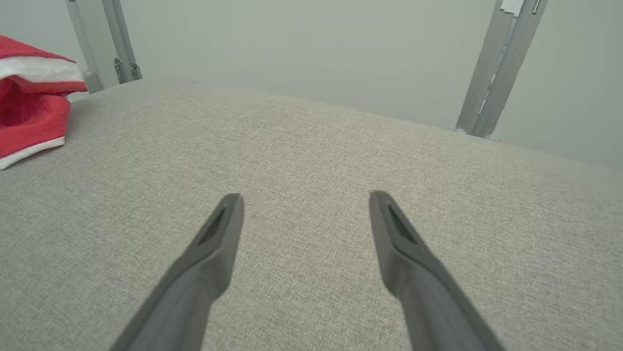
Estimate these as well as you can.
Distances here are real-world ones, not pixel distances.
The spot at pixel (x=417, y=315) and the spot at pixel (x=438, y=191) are 22.9 cm apart.
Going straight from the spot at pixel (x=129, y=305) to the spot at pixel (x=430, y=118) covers 66.2 cm.
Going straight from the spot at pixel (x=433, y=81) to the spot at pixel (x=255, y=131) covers 45.3 cm.
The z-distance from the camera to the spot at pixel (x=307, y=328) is 18.2 cm.
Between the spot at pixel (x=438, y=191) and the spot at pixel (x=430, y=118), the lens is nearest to the spot at pixel (x=438, y=191).
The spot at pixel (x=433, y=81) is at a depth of 66.0 cm.
